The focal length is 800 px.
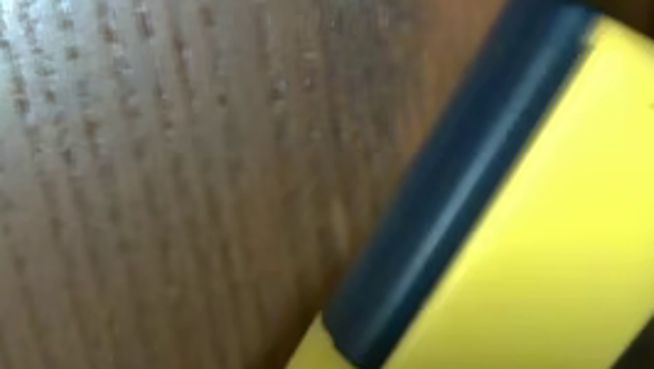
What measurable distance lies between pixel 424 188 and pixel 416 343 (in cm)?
1.3

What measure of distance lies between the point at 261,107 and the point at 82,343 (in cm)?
3.3

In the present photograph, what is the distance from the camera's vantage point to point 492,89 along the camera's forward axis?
0.205 feet

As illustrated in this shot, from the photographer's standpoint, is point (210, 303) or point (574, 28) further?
point (210, 303)

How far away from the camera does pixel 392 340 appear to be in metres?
0.067

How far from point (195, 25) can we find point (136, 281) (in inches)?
1.05

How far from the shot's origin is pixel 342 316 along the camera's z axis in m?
0.071

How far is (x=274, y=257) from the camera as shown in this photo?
0.258ft

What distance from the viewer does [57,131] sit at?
0.075 m

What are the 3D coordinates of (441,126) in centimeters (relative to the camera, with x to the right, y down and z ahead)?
(0.9, -0.5, 6.7)

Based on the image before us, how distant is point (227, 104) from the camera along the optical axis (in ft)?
0.242

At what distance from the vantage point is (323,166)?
2.97 inches

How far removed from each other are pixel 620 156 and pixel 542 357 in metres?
0.017

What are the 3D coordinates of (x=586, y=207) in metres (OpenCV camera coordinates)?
(0.019, 0.002, 0.060)

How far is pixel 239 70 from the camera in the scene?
0.072m

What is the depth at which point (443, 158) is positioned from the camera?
6.5 cm

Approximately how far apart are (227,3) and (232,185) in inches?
0.66

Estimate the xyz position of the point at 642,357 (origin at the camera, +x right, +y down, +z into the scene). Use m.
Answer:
(0.032, 0.018, 0.081)
